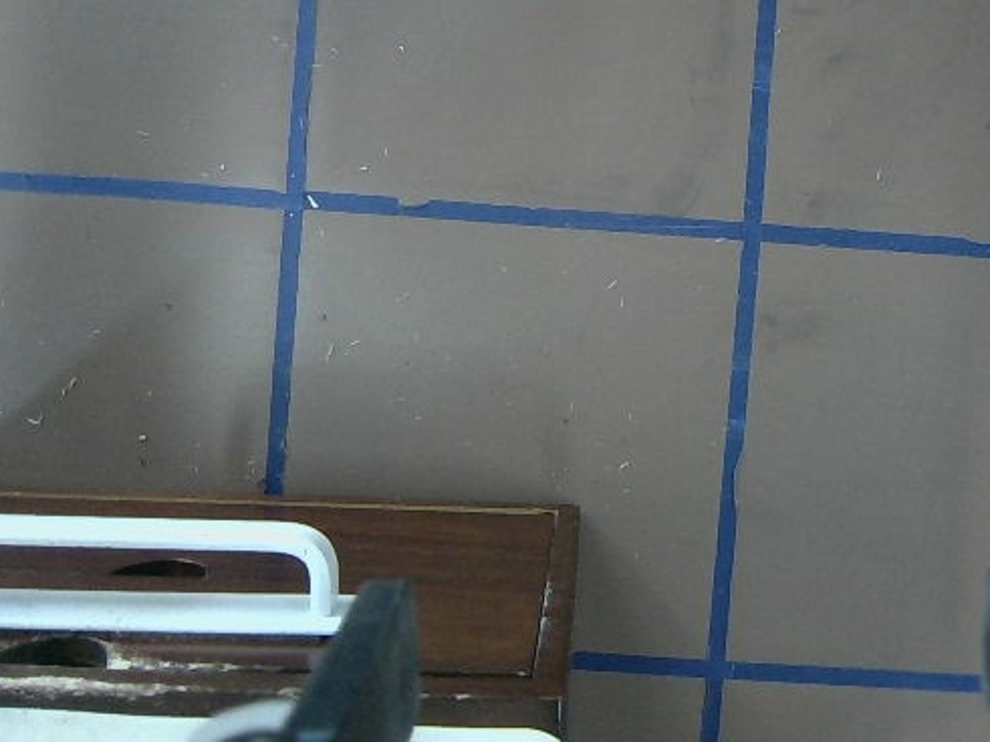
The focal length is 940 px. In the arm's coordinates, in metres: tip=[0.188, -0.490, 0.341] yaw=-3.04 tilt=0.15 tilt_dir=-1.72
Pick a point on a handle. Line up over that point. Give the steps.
Handle: at (21, 609)
Spot straight below the gripper: (629, 393)
Error right in the image ≈ -0.247 m
Error up in the image ≈ -0.066 m
Image right, in the arm's axes = (cos(yaw), sin(yaw)) = (cos(-3.04), sin(-3.04)) = (-0.995, -0.101)
Image up, in the arm's axes = (-sin(yaw), cos(yaw)) = (0.101, -0.995)
Move = error right × image right + error up × image up = -0.247 × (-0.995, -0.101) + (-0.066) × (0.101, -0.995) = (0.239, 0.091) m
New position = tip + move = (0.188, -0.490) + (0.239, 0.091) = (0.427, -0.399) m
Distance to move = √(0.239² + 0.091²) = 0.256 m
Lined up before moving (within 0.02 m)? 0.256 ≥ 0.02, so no
